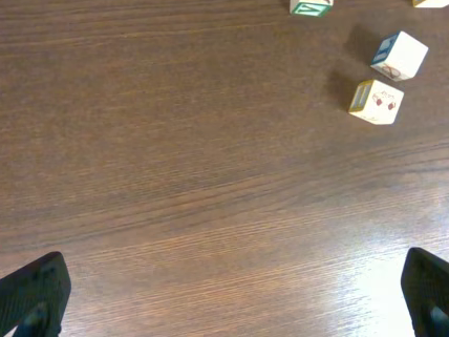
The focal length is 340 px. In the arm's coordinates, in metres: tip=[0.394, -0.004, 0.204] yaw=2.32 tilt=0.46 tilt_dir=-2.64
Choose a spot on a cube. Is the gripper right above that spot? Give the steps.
Cube: at (378, 97)
Where the gripper would land: (208, 183)
Error right in the image ≈ 0.145 m
Error up in the image ≈ 0.078 m
Image right, in the arm's axes = (cos(yaw), sin(yaw)) = (cos(2.32), sin(2.32)) = (-0.681, 0.732)
Image up, in the arm's axes = (-sin(yaw), cos(yaw)) = (-0.732, -0.681)
Move = error right · image right + error up · image up = 0.145 · (-0.681, 0.732) + 0.078 · (-0.732, -0.681) = (-0.156, 0.053) m
Goal = tip + move = (0.394, -0.004) + (-0.156, 0.053) = (0.238, 0.049) m
Distance to move = √((-0.156)² + 0.053²) = 0.165 m
Lined up (within 0.02 m)? 0.165 ≥ 0.02, so no
